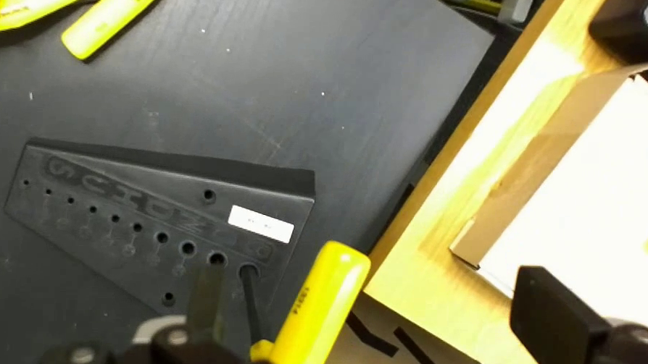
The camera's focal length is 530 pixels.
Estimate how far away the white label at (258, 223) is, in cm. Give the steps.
Actual size ≈ 4.4 cm
Endpoints: (230, 214), (292, 234)
Apparent size = √((292 - 230)² + (234 - 214)²) = 65 px
Distance from the camera = focal length × actual size / apparent size = 530 × 4.4 / 65 = 35.9 cm
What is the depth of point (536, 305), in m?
0.146
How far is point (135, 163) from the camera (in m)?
0.354
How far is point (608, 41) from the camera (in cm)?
36.4
